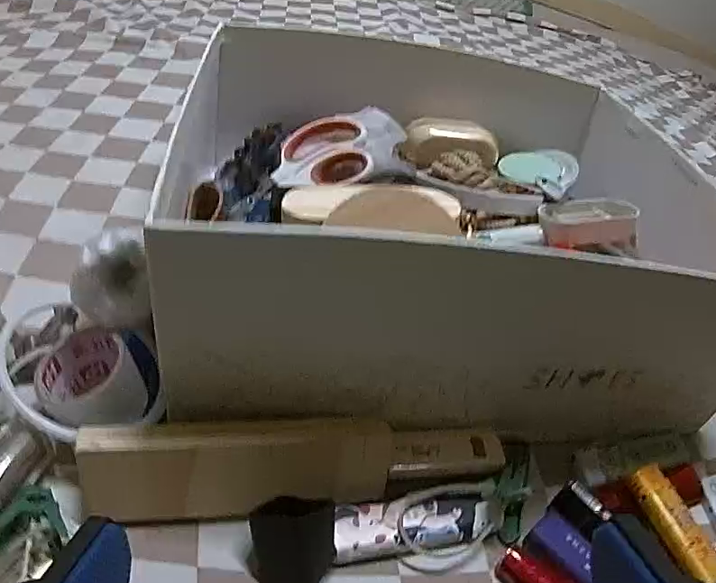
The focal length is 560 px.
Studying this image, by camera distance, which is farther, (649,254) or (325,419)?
(649,254)

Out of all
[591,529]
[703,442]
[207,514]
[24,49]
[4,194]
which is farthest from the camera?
[24,49]

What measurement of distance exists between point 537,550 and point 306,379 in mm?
121

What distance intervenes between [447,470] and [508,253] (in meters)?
0.10

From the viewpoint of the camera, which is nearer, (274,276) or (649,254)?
(274,276)

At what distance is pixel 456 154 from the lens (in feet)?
1.17

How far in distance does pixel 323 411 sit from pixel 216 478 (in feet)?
0.17

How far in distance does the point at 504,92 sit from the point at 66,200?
32.8 cm

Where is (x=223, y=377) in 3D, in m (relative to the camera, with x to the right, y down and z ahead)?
(-0.050, 0.031, 0.198)

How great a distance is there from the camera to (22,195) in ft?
1.08

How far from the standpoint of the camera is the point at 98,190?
0.35m

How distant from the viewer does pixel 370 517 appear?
0.20 meters

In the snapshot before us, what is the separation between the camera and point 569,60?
0.90 metres

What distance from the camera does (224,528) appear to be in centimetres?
19.5

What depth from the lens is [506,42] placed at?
90.3 centimetres

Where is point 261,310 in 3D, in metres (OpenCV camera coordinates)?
(-0.031, 0.006, 0.179)

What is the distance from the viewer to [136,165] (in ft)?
1.27

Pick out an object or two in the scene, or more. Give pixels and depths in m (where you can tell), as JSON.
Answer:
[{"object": "wooden block", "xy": [226, 467], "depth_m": 0.190}, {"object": "black cap", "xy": [289, 547], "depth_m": 0.175}, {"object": "white box", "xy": [451, 332], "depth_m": 0.197}, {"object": "tape roll", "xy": [89, 376]}]
